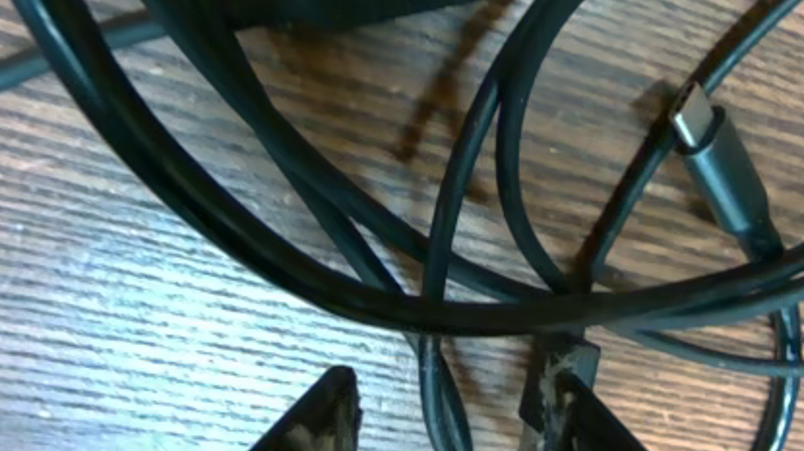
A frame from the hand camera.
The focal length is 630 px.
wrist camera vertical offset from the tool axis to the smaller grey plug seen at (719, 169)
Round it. 3 centimeters up.
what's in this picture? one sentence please several dark cables are tangled on a wood-grain surface, with a metal-tipped connector on the right and dark gripper tips at the bottom edge.
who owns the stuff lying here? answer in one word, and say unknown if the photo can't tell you unknown
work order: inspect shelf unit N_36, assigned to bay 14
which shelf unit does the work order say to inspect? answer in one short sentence the work order says to inspect shelf unit N_36.
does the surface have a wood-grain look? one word yes
